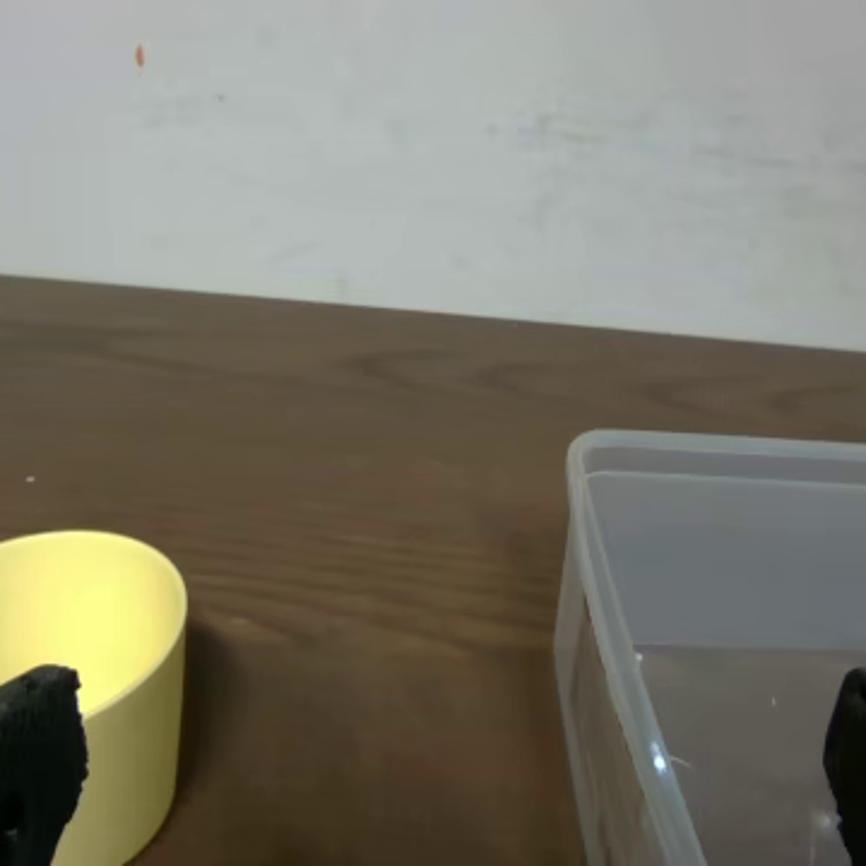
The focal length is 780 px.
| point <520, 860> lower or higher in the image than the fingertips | Lower |
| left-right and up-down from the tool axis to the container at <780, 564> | Right: 13 centimetres, down: 11 centimetres |
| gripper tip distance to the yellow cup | 19 centimetres |
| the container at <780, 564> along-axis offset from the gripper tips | 19 centimetres |
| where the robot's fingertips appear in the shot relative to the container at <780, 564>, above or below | Below |
